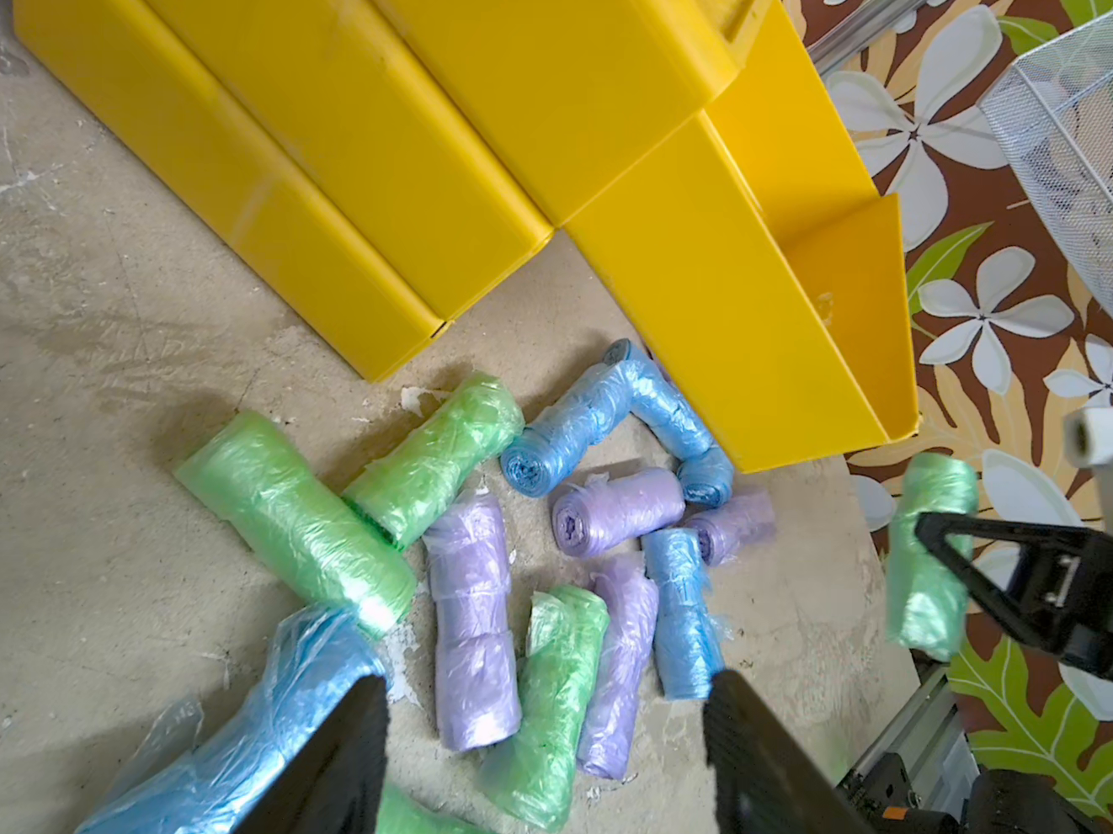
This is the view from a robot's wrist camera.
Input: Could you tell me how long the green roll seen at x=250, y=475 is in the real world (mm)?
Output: 101
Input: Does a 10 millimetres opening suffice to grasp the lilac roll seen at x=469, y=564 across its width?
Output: no
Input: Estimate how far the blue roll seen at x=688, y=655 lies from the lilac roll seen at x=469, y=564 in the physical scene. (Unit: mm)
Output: 169
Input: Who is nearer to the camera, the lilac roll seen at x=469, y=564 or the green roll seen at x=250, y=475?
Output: green roll
